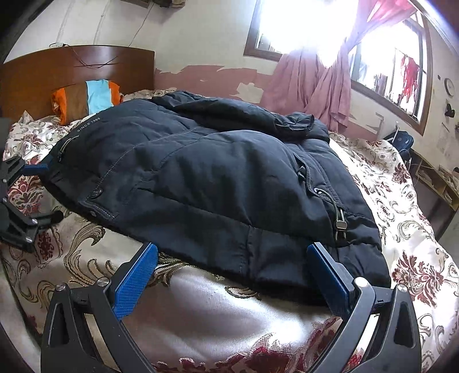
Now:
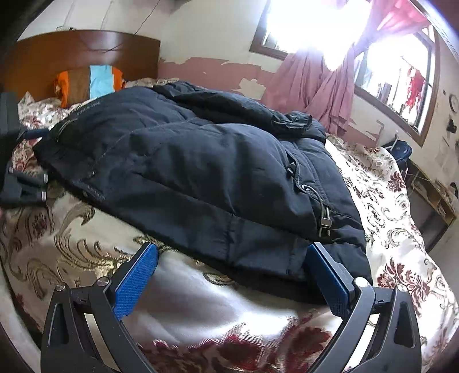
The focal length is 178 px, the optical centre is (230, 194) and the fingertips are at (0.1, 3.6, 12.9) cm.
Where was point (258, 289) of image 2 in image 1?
[283, 298]
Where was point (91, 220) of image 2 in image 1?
[102, 240]
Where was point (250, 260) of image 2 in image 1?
[271, 272]
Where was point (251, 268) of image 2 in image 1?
[272, 280]
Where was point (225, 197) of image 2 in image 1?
[239, 209]
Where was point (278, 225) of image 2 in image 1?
[295, 233]
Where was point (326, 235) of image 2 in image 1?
[342, 238]
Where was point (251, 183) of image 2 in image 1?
[264, 192]
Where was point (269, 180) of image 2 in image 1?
[282, 187]
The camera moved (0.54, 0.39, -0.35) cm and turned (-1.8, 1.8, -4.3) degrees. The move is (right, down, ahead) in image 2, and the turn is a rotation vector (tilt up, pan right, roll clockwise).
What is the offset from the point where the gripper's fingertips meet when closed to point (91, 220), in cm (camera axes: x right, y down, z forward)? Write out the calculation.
Same point in image 1: (102, 240)
Lens distortion: too large to triangulate
Depth: about 13.4 cm
Right of the camera: about -13.8 cm
Down from the camera: about 2.6 cm
From the fingertips = (right, down, depth) - fingertips = (-13.8, 2.6, 13.4) - (0.1, 3.6, 12.9) = (-13.9, -1.0, 0.5) cm
Would the fingertips close on that exact spot? no
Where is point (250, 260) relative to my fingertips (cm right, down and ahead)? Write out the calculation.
Same point in image 1: (271, 272)
Lens distortion: small
Corrected for the turn = (271, 272) rotated by (1.8, -1.8, 4.3) degrees = (259, 268)
Shift in x = 259 - 250 = 9 px, too small to triangulate
Depth: about 12.0 cm
Right of the camera: about 1.4 cm
Down from the camera: about 4.7 cm
From the fingertips = (right, down, depth) - fingertips = (1.4, 4.7, 12.0) - (0.1, 3.6, 12.9) = (1.3, 1.1, -0.9) cm
Would the fingertips close on that exact spot? yes
